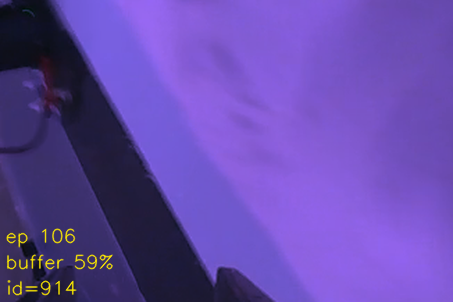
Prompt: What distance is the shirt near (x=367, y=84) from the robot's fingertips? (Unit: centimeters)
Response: 9.5

